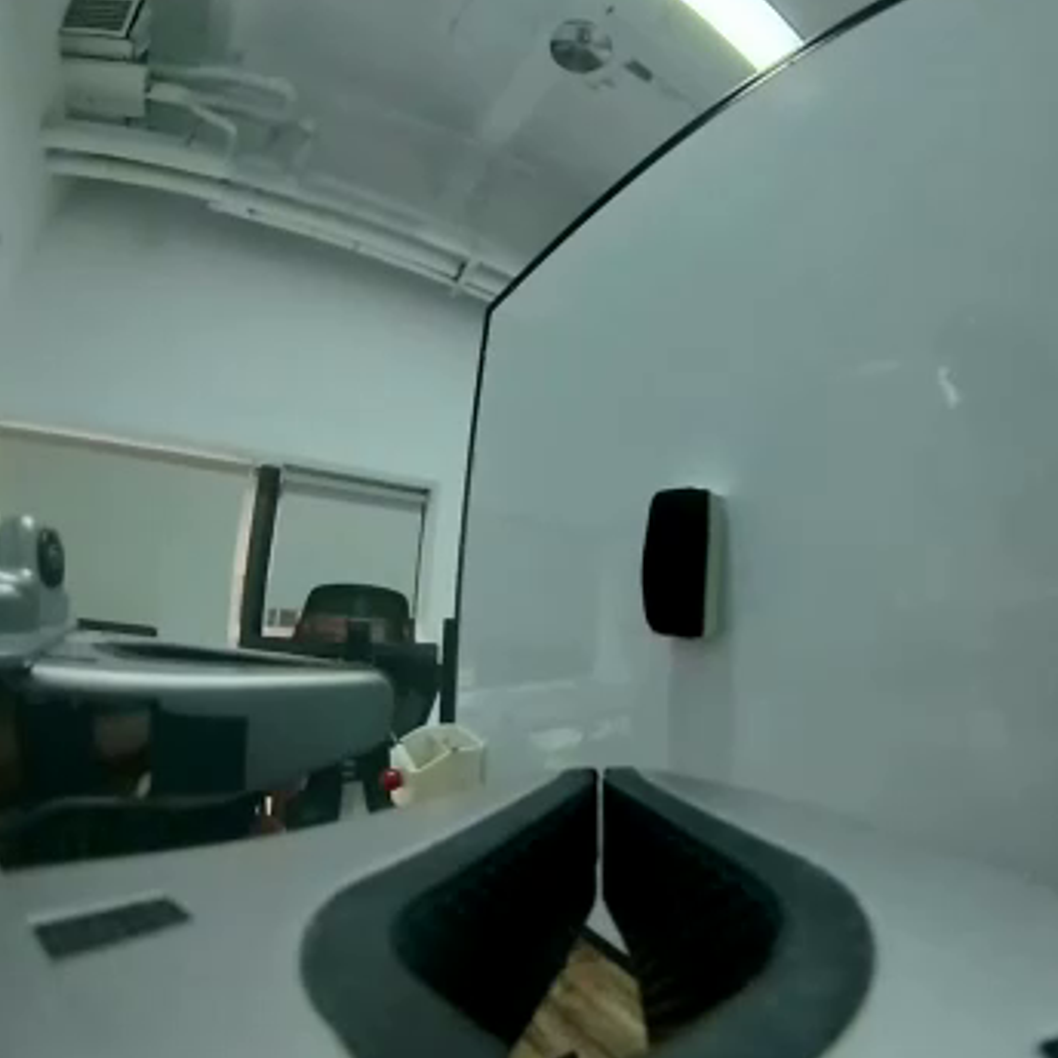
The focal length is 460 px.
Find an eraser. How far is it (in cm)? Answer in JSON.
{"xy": [675, 567], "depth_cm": 34.9}
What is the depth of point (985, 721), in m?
0.187
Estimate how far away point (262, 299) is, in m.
1.790
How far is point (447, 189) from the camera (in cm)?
215.2
